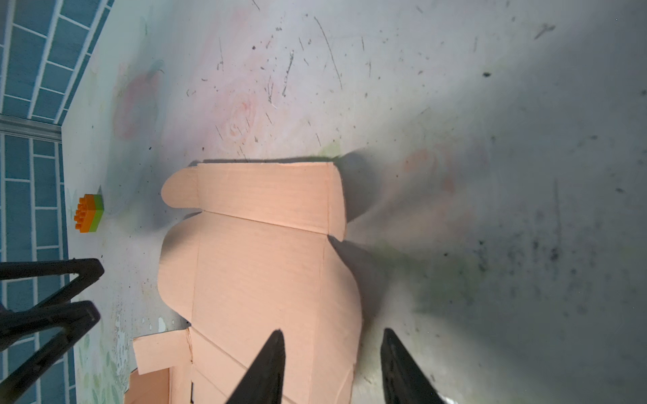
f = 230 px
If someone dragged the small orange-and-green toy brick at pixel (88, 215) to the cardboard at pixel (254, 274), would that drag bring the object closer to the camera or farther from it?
closer
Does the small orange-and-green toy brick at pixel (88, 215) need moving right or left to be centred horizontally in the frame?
right
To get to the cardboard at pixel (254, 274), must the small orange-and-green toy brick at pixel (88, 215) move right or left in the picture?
right
